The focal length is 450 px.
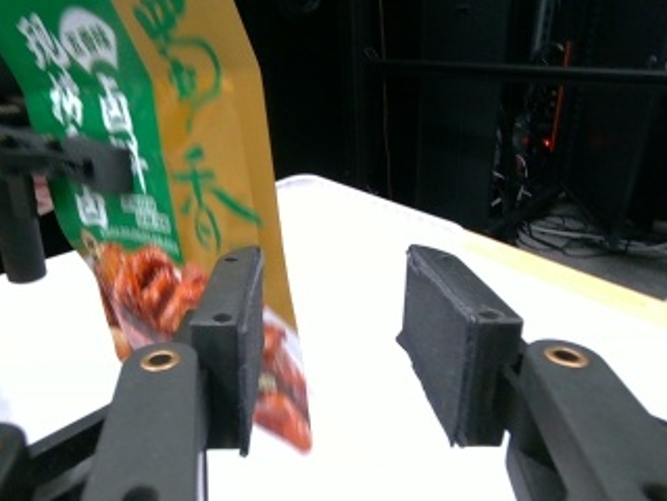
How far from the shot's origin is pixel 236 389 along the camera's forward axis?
7.1 centimetres

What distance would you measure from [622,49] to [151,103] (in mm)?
1824

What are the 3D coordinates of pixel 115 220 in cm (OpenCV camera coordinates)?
(-10.8, -1.5, 21.7)

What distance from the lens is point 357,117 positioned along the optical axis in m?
1.570

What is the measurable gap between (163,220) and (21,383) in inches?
11.41

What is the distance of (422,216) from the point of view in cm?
63.1

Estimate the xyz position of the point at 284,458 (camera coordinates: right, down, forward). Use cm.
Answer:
(-3.3, 14.1, 30.5)

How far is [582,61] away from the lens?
72.79 inches

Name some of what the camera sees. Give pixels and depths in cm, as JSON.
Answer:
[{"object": "bag", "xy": [167, 178], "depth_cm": 18.7}]

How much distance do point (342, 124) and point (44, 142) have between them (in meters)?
1.470

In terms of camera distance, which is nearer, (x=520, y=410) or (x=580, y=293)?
(x=520, y=410)

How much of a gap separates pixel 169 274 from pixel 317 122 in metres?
1.444

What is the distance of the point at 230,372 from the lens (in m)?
0.070

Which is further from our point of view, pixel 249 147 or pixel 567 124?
pixel 567 124

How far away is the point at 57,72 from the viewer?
20.1 centimetres

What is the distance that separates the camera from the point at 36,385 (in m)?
0.368

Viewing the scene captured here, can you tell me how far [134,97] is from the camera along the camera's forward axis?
0.600ft

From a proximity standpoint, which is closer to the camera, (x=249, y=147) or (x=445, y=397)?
(x=445, y=397)
